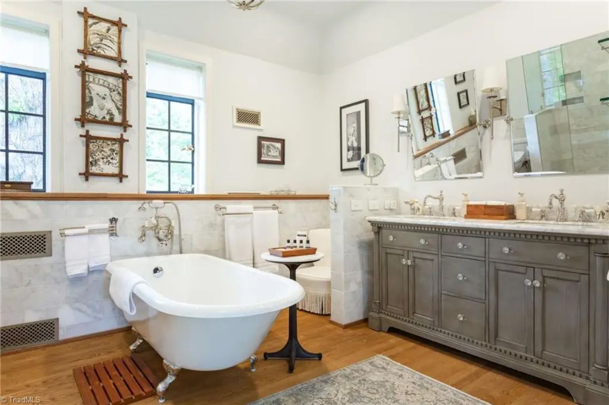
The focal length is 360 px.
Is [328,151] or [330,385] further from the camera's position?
[328,151]

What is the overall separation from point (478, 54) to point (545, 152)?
1036mm

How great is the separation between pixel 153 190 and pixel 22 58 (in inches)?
59.4

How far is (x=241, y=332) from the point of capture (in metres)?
1.82

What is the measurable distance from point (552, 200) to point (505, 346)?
1096mm

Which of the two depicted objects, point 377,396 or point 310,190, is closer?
point 377,396

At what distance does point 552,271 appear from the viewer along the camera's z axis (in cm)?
206

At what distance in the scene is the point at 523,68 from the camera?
2.67 meters

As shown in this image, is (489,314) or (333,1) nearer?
(489,314)

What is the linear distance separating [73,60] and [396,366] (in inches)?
140

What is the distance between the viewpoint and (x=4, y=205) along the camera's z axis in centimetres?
263

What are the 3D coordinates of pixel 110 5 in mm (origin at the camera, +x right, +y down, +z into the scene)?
(-1749, -1776, 3209)

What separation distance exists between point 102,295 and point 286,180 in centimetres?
233

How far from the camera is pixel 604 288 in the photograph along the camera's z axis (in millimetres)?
1864

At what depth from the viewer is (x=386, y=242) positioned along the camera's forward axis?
3068mm

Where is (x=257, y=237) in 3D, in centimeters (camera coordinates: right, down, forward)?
(-50, 37, 375)

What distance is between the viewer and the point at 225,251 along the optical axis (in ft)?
12.0

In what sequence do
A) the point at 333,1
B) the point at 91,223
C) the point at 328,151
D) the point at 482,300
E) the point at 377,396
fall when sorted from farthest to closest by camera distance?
the point at 328,151 → the point at 333,1 → the point at 91,223 → the point at 482,300 → the point at 377,396

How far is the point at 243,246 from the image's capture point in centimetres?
362

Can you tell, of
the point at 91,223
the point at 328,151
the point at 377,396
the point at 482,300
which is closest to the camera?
the point at 377,396

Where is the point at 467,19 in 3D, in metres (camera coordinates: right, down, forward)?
(1.43, -1.61, 3.12)

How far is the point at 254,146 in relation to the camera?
4160 mm

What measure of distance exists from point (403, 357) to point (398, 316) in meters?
0.43
